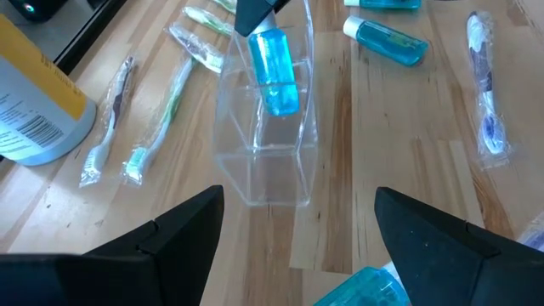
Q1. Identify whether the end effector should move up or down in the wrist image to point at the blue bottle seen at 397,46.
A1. up

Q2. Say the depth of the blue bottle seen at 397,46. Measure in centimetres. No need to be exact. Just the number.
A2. 28

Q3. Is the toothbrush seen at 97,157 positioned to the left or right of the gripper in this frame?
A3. left

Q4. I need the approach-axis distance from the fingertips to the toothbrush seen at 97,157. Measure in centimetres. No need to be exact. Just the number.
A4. 18

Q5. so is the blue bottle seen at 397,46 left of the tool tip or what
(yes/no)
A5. No

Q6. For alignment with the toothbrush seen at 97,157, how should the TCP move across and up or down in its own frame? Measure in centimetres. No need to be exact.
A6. left 20, down 5

